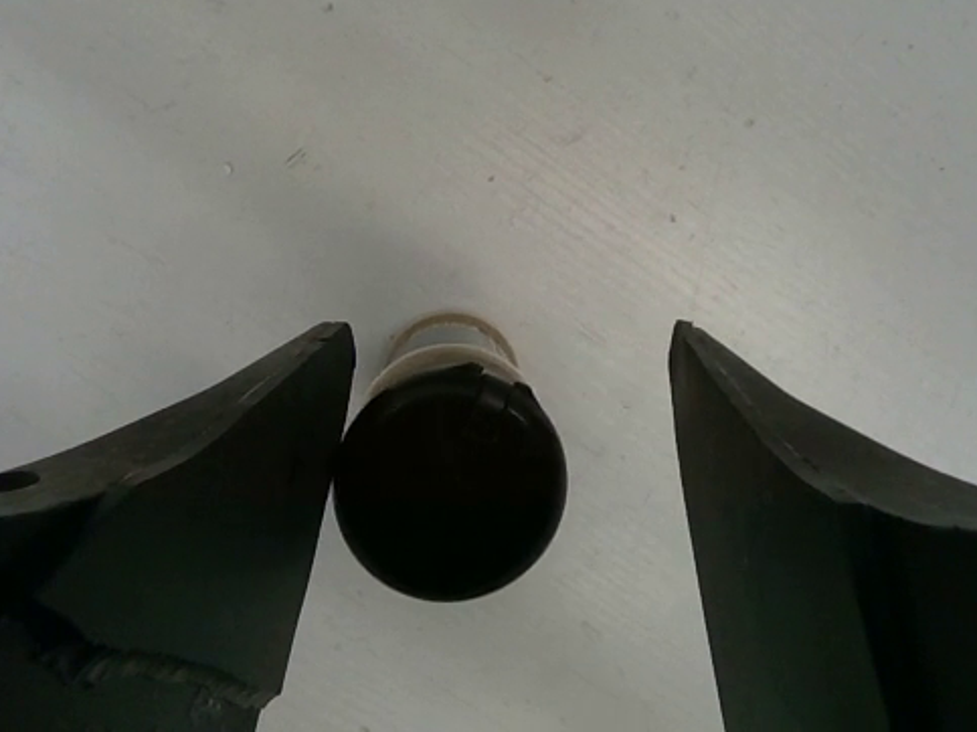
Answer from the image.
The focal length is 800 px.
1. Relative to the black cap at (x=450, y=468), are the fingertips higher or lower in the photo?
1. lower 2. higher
2
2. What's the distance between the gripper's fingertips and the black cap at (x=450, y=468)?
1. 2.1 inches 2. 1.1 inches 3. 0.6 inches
2
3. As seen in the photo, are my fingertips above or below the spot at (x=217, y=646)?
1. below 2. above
2
